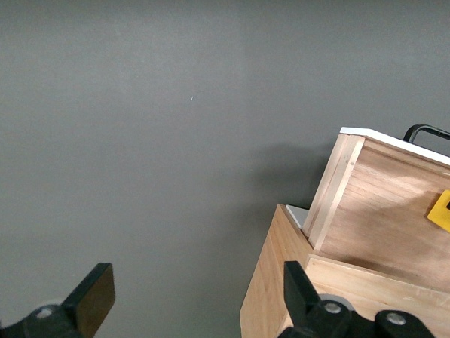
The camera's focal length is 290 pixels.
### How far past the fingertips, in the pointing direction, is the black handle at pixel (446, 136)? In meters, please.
approximately 0.226 m

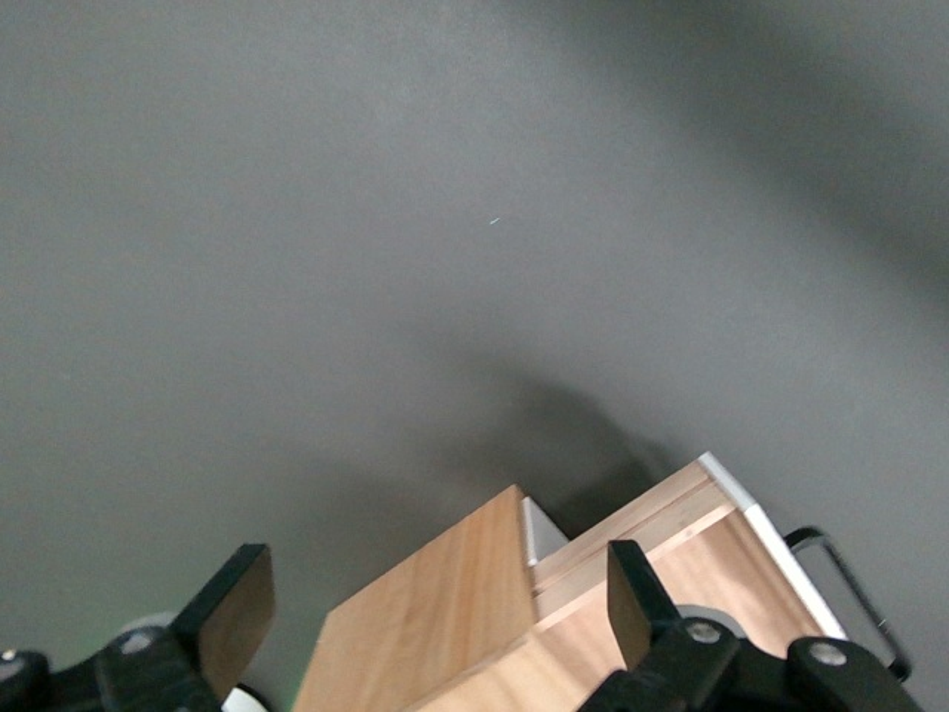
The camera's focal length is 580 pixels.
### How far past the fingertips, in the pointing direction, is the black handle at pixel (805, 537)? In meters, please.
approximately 0.239 m

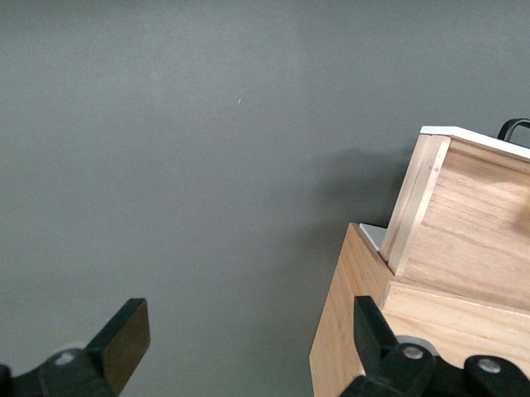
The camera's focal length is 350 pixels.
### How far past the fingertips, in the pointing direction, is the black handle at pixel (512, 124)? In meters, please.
approximately 0.226 m

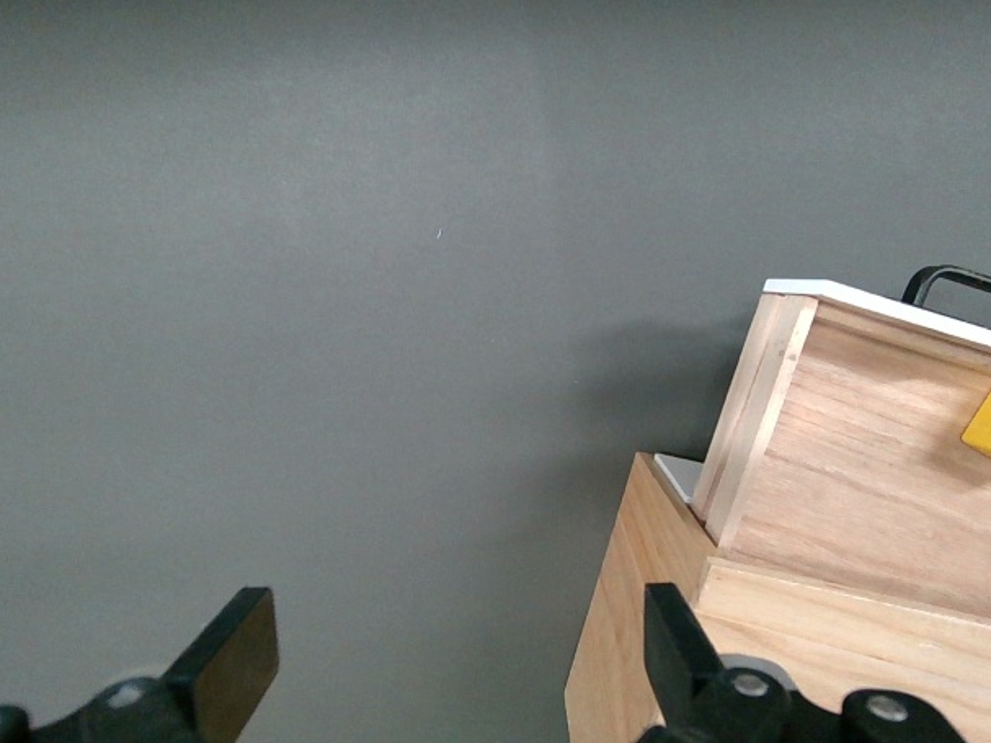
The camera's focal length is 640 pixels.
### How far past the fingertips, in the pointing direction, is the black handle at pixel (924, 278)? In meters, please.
approximately 0.226 m

